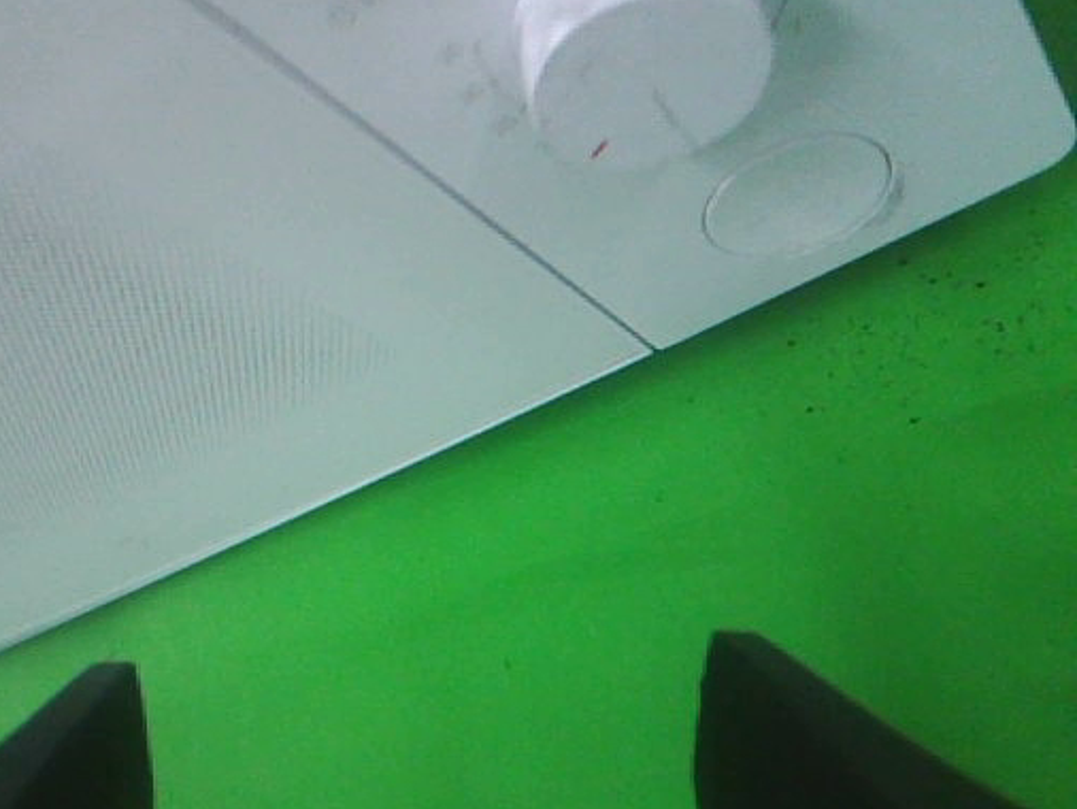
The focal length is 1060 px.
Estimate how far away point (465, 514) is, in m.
0.29
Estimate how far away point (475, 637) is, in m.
0.27
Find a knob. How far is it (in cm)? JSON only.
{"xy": [645, 47], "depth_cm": 14.8}
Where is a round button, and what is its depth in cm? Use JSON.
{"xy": [801, 194], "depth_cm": 19.9}
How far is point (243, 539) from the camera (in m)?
0.32
